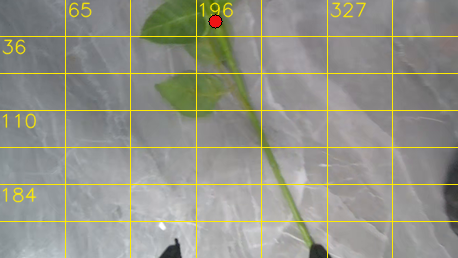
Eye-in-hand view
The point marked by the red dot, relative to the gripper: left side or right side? left
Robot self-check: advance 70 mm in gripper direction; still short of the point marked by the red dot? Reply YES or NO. YES
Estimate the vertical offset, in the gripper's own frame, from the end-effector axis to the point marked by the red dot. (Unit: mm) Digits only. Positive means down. -72
